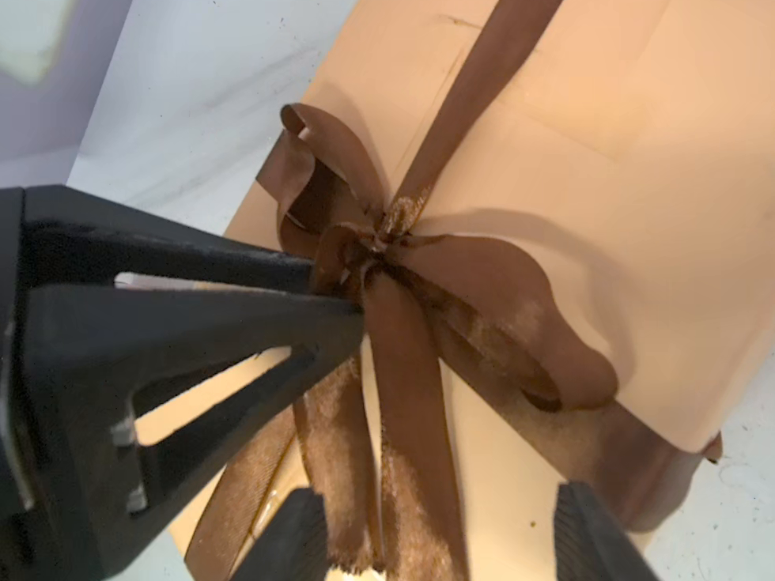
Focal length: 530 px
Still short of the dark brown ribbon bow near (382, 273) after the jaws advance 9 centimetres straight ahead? no
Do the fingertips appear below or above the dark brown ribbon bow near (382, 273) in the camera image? below
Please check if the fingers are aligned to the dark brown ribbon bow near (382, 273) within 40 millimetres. yes
